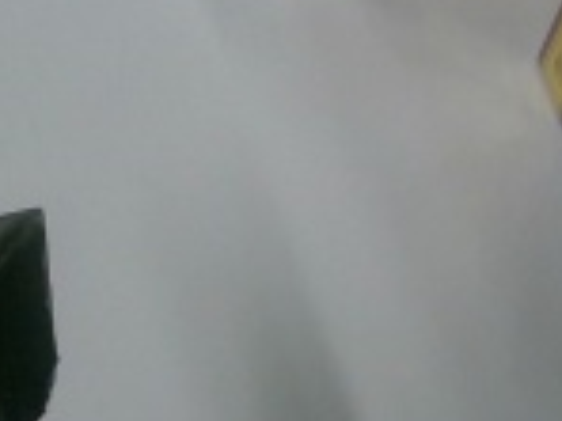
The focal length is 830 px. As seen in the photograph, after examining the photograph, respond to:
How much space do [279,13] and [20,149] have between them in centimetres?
8.2

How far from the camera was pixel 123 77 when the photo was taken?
0.233m

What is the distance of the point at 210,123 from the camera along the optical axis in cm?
22.7

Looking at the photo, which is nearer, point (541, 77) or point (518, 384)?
point (518, 384)

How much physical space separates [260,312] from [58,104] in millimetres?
83

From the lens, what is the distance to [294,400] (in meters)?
0.195

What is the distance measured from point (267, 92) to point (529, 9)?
80 millimetres

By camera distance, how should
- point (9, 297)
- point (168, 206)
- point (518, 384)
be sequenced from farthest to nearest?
point (168, 206) → point (518, 384) → point (9, 297)

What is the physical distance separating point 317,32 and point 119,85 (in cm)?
5.8

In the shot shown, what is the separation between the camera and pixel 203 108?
22.9cm

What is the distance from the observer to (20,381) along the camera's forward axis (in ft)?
0.288

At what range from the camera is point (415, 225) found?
0.212 meters

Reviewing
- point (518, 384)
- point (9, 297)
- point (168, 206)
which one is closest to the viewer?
point (9, 297)

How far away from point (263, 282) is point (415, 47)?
0.267 ft

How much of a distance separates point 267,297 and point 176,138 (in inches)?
2.04

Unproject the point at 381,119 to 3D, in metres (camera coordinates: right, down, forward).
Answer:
(0.028, -0.025, 0.225)

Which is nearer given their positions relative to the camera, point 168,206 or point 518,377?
point 518,377

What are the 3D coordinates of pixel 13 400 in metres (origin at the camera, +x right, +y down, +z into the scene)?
(-0.028, 0.020, 0.086)

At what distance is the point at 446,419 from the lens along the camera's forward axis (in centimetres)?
19.2

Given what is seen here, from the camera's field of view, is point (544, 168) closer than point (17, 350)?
No

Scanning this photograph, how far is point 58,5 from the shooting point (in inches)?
9.62

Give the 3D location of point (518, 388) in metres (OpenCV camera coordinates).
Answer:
(0.057, 0.042, 0.195)

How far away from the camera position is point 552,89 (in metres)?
0.222
